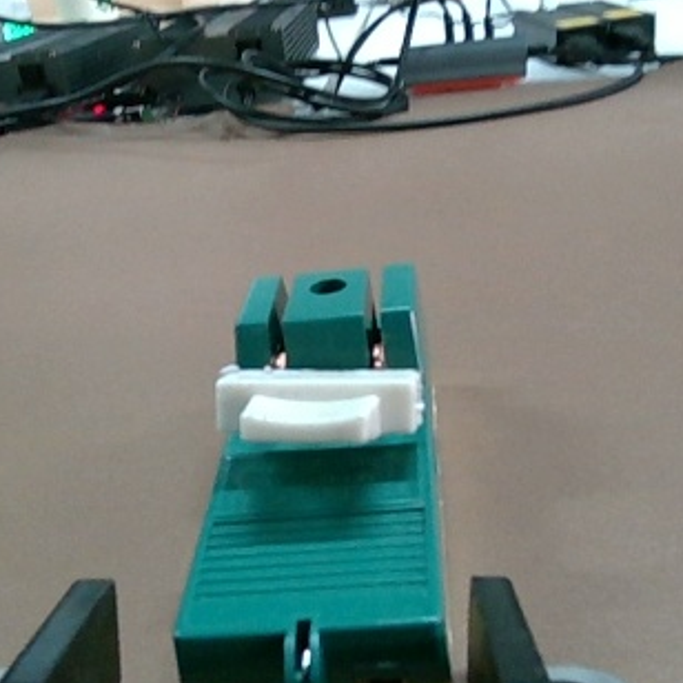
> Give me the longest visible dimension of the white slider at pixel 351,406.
approximately 3.8 cm
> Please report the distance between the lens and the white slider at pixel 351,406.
approximately 15.5 cm
